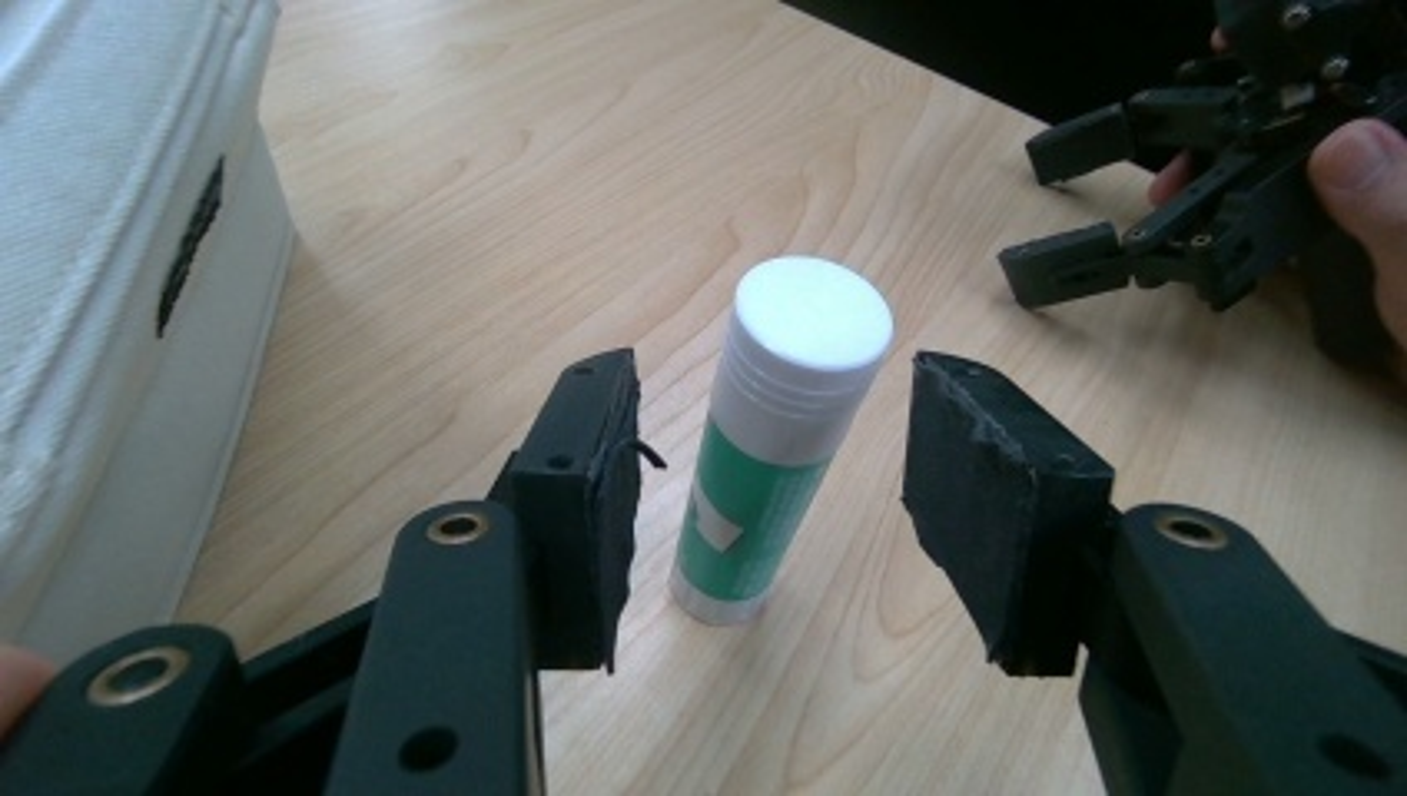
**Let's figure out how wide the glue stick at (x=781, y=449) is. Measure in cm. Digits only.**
2

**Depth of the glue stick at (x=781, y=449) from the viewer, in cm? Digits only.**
12

